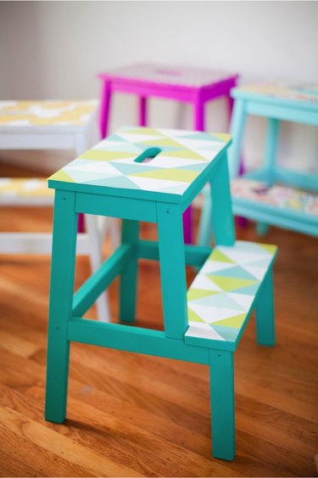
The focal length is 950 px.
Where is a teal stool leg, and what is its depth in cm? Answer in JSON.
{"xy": [60, 304], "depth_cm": 184.2}
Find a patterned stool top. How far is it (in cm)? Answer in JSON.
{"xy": [149, 173], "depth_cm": 179.0}
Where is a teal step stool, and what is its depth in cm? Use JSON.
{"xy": [162, 201], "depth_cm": 171.5}
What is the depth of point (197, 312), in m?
1.840
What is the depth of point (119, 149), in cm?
193.4
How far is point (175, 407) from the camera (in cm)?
197.4
